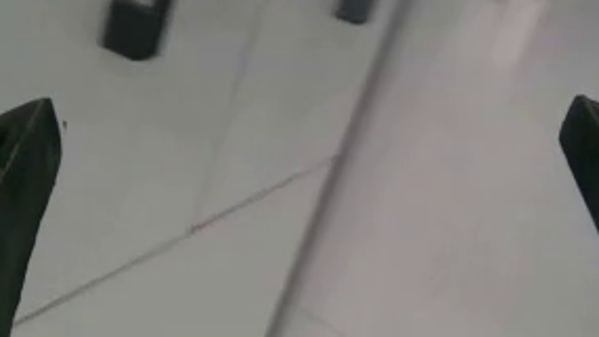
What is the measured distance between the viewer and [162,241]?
37.9cm

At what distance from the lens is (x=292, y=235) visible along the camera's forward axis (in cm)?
54.0

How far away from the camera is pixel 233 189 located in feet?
1.383

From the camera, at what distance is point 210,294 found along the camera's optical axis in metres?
0.468

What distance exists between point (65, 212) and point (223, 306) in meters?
0.220

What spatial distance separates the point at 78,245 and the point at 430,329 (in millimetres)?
486

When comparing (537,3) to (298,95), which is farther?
(537,3)

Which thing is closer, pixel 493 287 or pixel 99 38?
pixel 99 38

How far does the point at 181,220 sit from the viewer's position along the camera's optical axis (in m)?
0.385

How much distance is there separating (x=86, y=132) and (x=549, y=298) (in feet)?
1.676

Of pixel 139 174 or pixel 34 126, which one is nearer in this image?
pixel 34 126

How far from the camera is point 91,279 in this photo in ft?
1.117

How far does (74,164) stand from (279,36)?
0.145m

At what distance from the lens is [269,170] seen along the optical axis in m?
0.449

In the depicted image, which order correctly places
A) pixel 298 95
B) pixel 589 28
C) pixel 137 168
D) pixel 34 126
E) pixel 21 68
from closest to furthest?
1. pixel 34 126
2. pixel 21 68
3. pixel 137 168
4. pixel 298 95
5. pixel 589 28

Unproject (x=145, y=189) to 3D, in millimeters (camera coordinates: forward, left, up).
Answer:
(339, 78, -10)

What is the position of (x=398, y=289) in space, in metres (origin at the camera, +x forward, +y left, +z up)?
(0.727, -0.102, -0.127)

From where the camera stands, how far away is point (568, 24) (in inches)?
23.58

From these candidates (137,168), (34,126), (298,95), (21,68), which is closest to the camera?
(34,126)

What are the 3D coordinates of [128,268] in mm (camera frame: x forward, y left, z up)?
(364, 93, -54)

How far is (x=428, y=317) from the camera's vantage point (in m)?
0.718

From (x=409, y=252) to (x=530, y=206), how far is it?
0.132 metres

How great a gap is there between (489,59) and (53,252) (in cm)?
45.8
